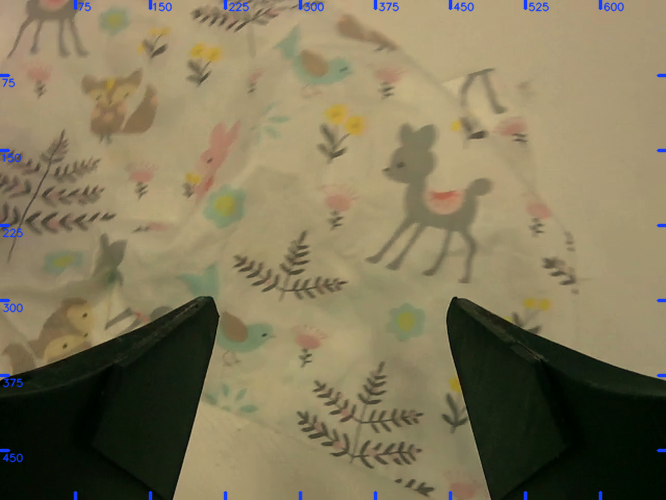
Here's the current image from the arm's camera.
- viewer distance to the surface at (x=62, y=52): 34.7 cm
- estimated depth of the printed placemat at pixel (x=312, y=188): 31.3 cm
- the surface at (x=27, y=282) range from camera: 31.4 cm
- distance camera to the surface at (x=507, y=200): 30.5 cm
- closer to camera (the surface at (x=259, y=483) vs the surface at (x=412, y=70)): the surface at (x=259, y=483)
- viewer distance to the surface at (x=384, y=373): 29.0 cm
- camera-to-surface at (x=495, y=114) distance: 31.7 cm
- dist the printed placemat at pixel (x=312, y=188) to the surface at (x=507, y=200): 14.6 cm
